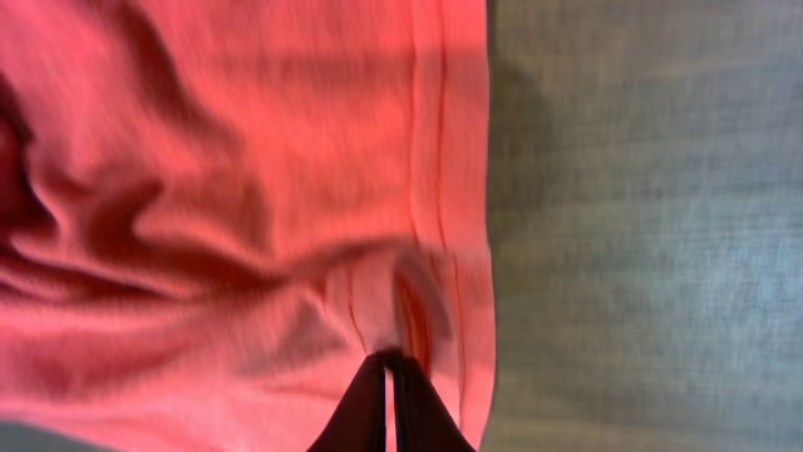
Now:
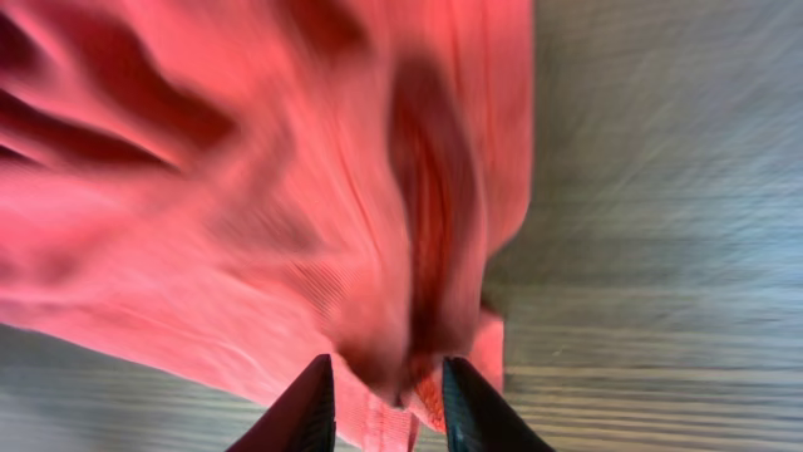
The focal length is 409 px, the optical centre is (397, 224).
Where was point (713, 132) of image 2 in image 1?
[607, 323]
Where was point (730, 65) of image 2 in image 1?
[615, 283]
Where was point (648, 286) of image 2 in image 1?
[569, 423]
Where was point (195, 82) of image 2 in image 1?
[203, 249]
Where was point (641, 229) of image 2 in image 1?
[561, 382]
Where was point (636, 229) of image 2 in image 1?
[558, 382]
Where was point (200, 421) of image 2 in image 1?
out of view
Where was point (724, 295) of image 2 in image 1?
[626, 433]
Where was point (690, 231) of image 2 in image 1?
[597, 387]
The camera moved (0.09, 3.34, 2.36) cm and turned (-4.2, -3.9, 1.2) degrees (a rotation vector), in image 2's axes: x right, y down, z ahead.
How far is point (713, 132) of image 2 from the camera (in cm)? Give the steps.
Same point in image 1: (607, 323)
Lens distortion: small
Corrected for the turn = (607, 323) rotated by (4.2, 3.9, -1.2) degrees = (642, 290)
Disparity in y = 290 − 132 = 158 px
Pixels from centre = 290 − 224 = 66 px
Depth = (focal length × move down − pixels from centre × move ahead) / disparity = (409 × 3.34 − 66 × 2.36) / 158 = (1366.06 − 155.76) / 158 = 1210.3 / 158 = 7.7 cm
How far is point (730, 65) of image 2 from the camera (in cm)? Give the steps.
Same point in image 1: (615, 283)
Lens distortion: small
Corrected for the turn = (615, 283) rotated by (4.2, 3.9, -1.2) degrees = (651, 249)
Disparity in y = 249 − 65 = 184 px
Pixels from centre = 249 − 224 = 25 px
Depth = (focal length × move down − pixels from centre × move ahead) / disparity = (409 × 3.34 − 25 × 2.36) / 184 = (1366.06 − 59) / 184 = 1307.06 / 184 = 7.1 cm
